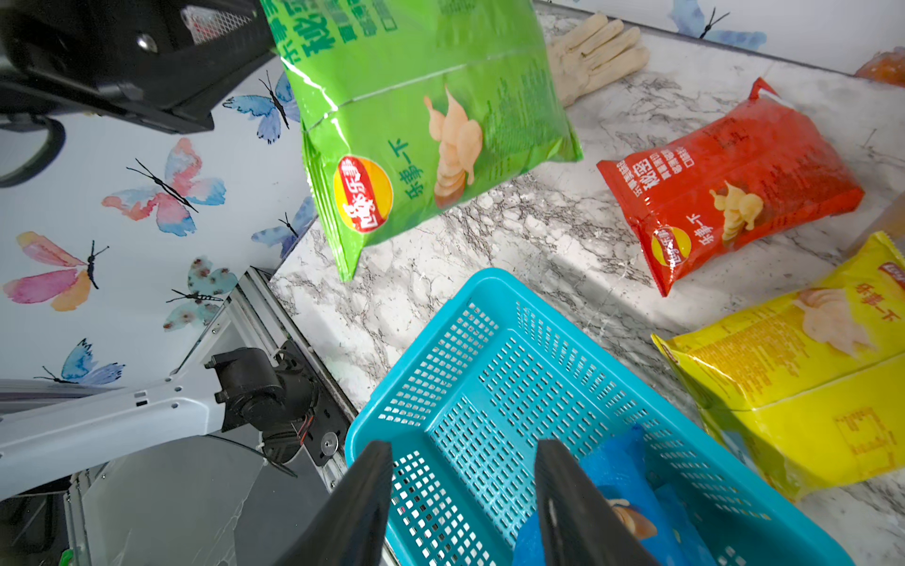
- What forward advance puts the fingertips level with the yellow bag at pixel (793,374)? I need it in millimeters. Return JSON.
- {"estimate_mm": 143}
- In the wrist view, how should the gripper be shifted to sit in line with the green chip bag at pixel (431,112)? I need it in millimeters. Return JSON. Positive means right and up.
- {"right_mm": -14, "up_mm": 87}
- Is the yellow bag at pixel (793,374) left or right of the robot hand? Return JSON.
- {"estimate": "right"}
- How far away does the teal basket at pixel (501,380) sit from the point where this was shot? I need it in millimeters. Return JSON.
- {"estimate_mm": 412}
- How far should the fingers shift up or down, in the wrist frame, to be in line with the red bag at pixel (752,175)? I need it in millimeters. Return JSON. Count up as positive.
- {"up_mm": 35}
